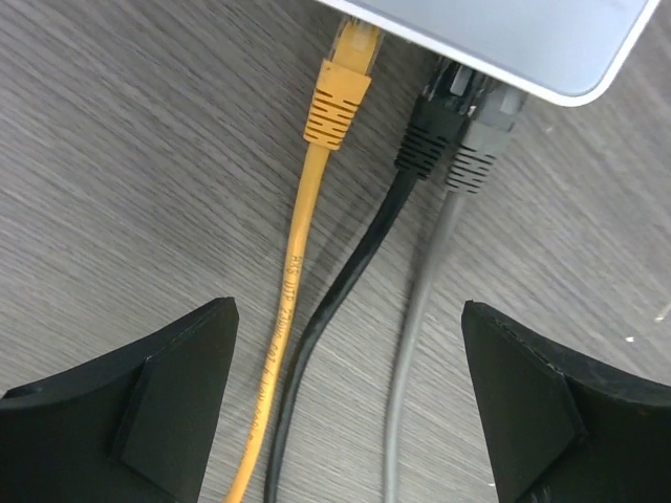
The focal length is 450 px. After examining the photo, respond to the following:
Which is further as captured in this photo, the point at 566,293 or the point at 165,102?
the point at 566,293

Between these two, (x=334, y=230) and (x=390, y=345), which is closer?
(x=334, y=230)

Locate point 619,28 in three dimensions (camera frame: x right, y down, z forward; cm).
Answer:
(7.1, -5.6, 10.9)

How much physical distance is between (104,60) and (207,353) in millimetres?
87

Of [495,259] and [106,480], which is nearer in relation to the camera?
[106,480]

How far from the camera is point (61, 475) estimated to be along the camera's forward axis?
64 mm

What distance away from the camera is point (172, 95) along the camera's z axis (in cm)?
13.4

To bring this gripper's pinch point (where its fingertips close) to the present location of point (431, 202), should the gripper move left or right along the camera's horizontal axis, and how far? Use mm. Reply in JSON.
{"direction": "right", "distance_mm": 29}

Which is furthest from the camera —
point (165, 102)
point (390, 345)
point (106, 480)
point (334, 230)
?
point (390, 345)

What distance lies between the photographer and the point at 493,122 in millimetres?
126

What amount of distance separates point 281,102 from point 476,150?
0.059m

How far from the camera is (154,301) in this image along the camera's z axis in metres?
0.166

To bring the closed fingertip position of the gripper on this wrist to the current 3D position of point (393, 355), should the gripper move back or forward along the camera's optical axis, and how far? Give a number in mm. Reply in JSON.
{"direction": "forward", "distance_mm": 34}

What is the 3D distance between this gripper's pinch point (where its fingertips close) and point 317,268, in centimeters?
2.1

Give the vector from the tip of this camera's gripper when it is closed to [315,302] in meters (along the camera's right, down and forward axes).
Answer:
(-0.011, 0.000, 0.020)

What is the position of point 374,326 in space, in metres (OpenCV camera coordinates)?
(0.016, 0.029, 0.176)

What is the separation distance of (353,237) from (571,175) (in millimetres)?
77

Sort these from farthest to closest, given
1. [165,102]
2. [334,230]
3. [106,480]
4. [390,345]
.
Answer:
[390,345], [334,230], [165,102], [106,480]

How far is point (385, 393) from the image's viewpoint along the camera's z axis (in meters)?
0.193

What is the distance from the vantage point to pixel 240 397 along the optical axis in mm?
191

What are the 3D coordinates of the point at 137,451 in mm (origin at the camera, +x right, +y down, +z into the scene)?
(-36, 37, 85)

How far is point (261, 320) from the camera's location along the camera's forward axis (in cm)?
17.2

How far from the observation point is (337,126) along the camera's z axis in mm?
125

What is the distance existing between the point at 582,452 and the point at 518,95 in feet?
0.300

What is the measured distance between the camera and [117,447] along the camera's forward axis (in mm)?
78

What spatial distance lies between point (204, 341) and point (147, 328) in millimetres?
63

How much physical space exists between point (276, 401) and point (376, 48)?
5.54 inches
